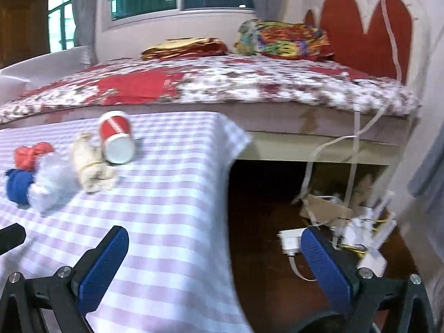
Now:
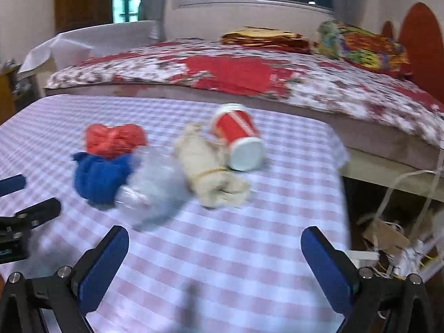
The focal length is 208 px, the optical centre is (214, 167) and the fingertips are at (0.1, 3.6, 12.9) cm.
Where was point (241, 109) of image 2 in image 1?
[119, 114]
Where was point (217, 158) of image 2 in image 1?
[95, 155]
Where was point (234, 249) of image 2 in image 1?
[100, 219]
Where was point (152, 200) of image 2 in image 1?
[47, 190]
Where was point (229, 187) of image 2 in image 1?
[103, 175]
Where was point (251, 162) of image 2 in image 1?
[125, 154]
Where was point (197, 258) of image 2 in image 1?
[76, 228]
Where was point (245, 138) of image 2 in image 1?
[114, 135]
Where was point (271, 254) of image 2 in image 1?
[126, 219]
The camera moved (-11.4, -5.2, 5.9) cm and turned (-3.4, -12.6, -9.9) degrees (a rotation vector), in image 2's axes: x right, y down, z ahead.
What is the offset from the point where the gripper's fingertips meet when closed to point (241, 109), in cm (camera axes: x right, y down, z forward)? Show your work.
In image 1: (119, 114)
Lens distortion: too large to triangulate
Depth: about 30.0 cm
Right of the camera: about 4.1 cm
Down from the camera: about -8.7 cm
From the fingertips = (right, down, depth) - fingertips = (4.1, -8.7, 30.0) - (0.1, 3.6, 12.9) = (4.0, -12.3, 17.1) cm
Is that point where the fingertips would close? no
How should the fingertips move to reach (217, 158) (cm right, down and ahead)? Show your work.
In image 1: (95, 155)
Lens distortion: too large to triangulate
Depth: about 25.7 cm
Right of the camera = (x - centre x) * depth / focal length = (217 - 214) * 25.7 / 208 = 0.4 cm
Down from the camera = (y - centre y) * depth / focal length = (158 - 167) * 25.7 / 208 = -1.1 cm
From the fingertips = (right, down, depth) - fingertips = (0.4, -1.1, 25.7) - (0.1, 3.6, 12.9) = (0.3, -4.7, 12.8) cm
Is that point where the fingertips would close? no
